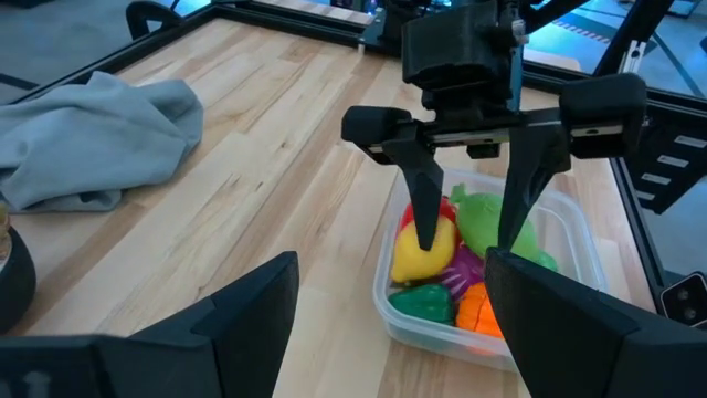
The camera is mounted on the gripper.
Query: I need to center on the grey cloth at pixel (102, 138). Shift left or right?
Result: left
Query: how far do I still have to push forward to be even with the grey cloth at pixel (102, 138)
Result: approximately 0.257 m
